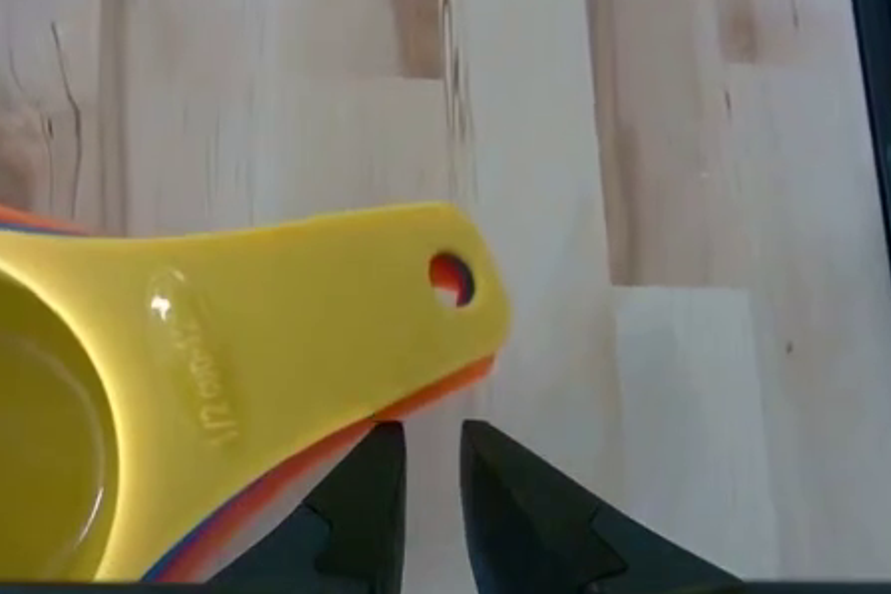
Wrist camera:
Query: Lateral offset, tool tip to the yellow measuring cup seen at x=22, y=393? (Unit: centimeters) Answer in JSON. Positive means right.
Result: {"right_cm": -8.4}
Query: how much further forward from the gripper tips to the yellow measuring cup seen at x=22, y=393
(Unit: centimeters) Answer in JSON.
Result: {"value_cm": 2.5}
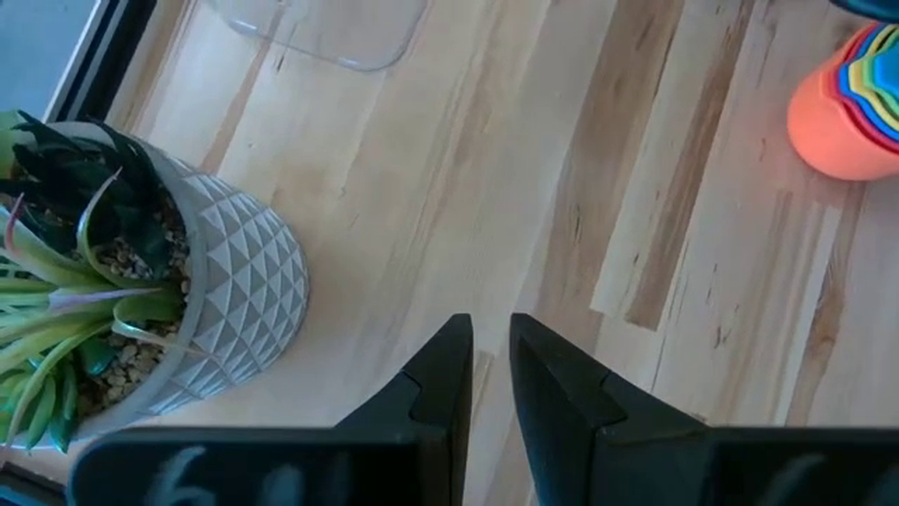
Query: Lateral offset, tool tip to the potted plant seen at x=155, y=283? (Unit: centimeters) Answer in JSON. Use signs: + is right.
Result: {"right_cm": -12.4}
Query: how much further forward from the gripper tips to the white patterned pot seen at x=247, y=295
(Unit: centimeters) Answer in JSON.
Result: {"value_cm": 9.5}
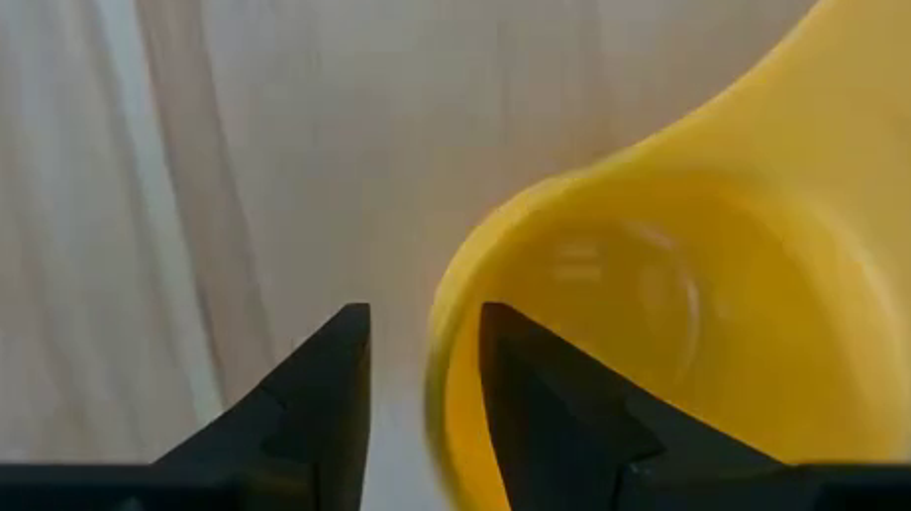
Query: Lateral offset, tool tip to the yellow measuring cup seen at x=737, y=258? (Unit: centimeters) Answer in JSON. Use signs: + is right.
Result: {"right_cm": 6.3}
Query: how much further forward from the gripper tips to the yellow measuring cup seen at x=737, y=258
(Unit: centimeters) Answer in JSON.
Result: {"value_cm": 2.2}
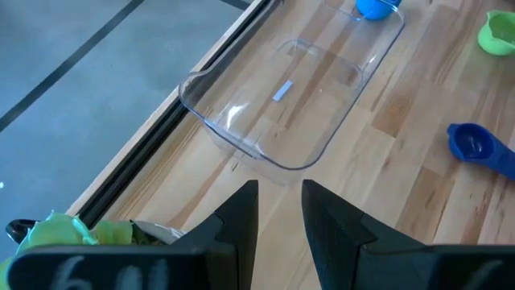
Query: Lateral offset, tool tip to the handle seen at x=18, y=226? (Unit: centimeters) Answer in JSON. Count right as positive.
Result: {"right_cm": -29.8}
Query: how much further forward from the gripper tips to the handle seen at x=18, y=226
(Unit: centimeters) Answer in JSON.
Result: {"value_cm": 16.0}
